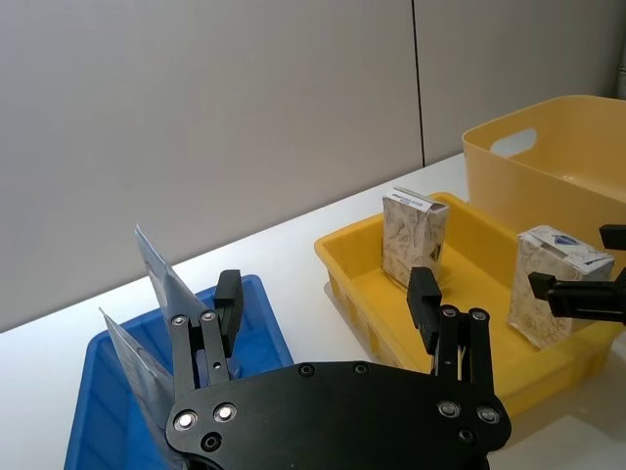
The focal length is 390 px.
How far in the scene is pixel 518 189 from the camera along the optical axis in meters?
0.391

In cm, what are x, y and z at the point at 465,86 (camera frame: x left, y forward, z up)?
(-26.9, 67.0, 26.2)

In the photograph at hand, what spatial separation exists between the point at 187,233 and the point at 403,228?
318mm

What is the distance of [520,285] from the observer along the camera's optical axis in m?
0.318

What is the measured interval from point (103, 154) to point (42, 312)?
0.776ft

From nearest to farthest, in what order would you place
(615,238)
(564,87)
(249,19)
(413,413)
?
(413,413)
(615,238)
(249,19)
(564,87)

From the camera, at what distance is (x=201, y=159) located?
51.7 centimetres

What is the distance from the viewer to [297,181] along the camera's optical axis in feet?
1.991

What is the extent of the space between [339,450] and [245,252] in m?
0.492

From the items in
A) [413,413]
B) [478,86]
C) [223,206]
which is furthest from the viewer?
[478,86]

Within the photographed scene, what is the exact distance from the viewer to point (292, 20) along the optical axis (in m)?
0.496

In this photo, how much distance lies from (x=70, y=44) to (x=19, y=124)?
0.336ft

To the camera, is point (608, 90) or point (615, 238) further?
point (608, 90)

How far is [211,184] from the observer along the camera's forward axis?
540 mm

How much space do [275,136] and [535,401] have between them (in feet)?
1.437

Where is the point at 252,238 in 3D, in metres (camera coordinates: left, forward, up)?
(0.092, 0.606, -0.004)

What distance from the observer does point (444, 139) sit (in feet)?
2.327

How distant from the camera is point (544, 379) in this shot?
255 millimetres

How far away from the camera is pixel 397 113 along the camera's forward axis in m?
0.641

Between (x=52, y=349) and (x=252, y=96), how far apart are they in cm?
40.8

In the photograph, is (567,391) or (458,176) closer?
(567,391)

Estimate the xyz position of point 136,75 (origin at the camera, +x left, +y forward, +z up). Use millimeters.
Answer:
(202, 439, 184)
